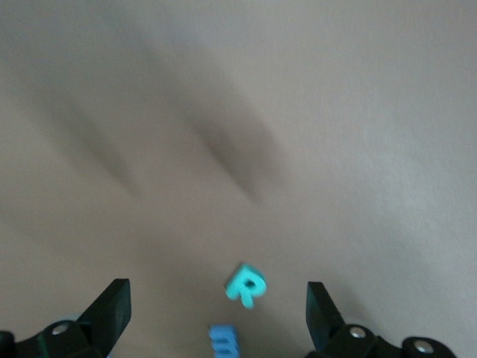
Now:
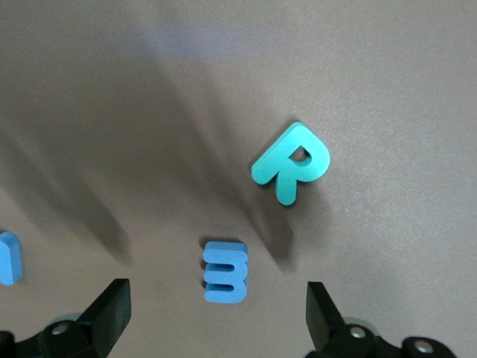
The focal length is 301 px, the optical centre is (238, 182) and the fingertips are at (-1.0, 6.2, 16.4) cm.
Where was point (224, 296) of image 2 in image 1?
[226, 357]
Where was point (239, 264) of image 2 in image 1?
[230, 339]
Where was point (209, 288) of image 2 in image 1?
[217, 353]
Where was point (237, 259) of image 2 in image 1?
[229, 336]
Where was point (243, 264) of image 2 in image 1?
[233, 338]
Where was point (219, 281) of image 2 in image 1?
[222, 348]
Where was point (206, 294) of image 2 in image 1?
[216, 356]
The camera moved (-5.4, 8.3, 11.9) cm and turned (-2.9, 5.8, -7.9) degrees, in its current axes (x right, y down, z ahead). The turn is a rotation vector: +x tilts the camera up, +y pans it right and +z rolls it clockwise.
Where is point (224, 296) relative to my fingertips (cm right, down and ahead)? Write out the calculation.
In image 1: (226, 357)
Lens distortion: small
Without the rotation = (226, 357) rotated by (2.9, -5.8, 7.9) degrees = (173, 334)
Shift in x = 173 - 224 = -51 px
Pixels from centre = 173 - 238 = -65 px
Depth = (focal length * move right - pixels from centre * move ahead) / shift = (301 * (-5.4) - (-65) * 11.9) / (-51) = (-1625.4 - (-773.5)) / (-51) = -851.9 / (-51) = 16.7 cm
Right of the camera = (x - centre x) * depth / focal length = (224 - 238) * 16.7 / 301 = -0.8 cm
Down from the camera = (y - centre y) * depth / focal length = (296 - 182) * 16.7 / 301 = 6.3 cm
Offset = (right, down, depth) - fingertips = (-0.8, 6.3, 16.7) - (-1.0, 6.2, 16.4) = (0.2, 0.1, 0.3) cm
If I closed now, would that point be between the fingertips? yes
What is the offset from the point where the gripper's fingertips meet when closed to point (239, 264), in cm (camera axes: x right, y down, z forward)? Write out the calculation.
In image 1: (230, 339)
Lens distortion: small
Without the rotation = (230, 339) rotated by (2.9, -5.8, 7.9) degrees = (180, 317)
Shift in x = 180 - 239 = -59 px
Pixels from centre = 180 - 238 = -58 px
Depth = (focal length * move right - pixels from centre * move ahead) / shift = (301 * (-5.4) - (-58) * 11.9) / (-59) = (-1625.4 - (-690.2)) / (-59) = -935.2 / (-59) = 15.9 cm
Right of the camera = (x - centre x) * depth / focal length = (239 - 238) * 15.9 / 301 = 0.1 cm
Down from the camera = (y - centre y) * depth / focal length = (264 - 182) * 15.9 / 301 = 4.3 cm
Offset = (right, down, depth) - fingertips = (0.1, 4.3, 15.9) - (-1.0, 6.2, 16.4) = (1.1, -1.9, -0.5) cm
If I closed now, would that point be between the fingertips? no
